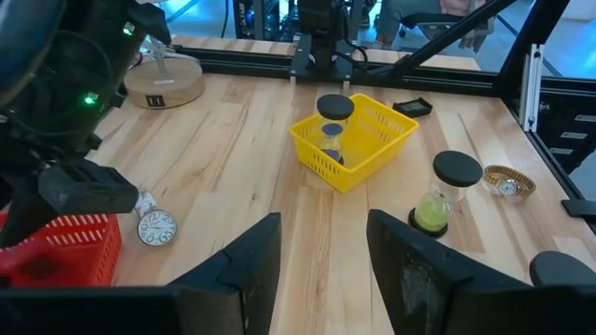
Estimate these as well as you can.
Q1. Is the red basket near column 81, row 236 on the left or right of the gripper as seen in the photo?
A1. left

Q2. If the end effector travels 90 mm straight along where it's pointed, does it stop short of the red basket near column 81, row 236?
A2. Yes.

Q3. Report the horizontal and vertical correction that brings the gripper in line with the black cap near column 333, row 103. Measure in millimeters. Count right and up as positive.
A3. +30, +6

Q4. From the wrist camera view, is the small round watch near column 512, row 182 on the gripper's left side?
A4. No.

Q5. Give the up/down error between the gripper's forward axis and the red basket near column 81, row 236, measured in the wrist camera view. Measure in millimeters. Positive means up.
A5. -122

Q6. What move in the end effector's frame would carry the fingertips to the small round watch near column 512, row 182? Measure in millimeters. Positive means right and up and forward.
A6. +276, -98, +278

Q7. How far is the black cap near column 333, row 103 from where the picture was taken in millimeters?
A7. 369

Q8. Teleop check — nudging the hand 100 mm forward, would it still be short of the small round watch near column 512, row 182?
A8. Yes.

